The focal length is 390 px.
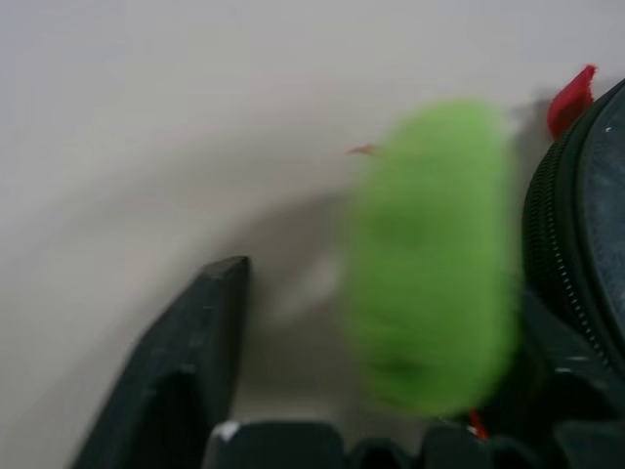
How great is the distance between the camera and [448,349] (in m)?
0.064

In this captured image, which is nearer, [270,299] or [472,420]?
[472,420]

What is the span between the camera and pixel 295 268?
0.347 ft

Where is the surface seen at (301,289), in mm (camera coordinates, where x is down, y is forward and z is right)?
(14, 104, -3)

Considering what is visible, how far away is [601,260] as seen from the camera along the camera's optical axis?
0.088 m

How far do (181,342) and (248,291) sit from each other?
0.116 ft

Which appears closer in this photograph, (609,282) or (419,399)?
(419,399)

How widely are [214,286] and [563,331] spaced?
65 mm

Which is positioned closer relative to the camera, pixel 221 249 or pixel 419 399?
pixel 419 399

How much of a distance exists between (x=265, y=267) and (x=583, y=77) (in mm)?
127

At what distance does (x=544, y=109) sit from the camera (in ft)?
0.465

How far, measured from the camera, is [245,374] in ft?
0.308

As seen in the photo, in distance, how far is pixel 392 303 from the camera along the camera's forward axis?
2.62 inches

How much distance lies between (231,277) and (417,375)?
0.142 feet

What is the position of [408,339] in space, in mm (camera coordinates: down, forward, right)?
(17, 64, 16)

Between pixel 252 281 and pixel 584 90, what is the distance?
0.412 feet

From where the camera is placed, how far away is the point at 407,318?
2.55 inches

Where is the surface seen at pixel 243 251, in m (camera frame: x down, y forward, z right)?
(0.004, 0.107, -0.019)

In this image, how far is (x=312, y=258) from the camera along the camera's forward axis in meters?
0.107

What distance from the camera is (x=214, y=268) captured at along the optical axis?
9.1 cm
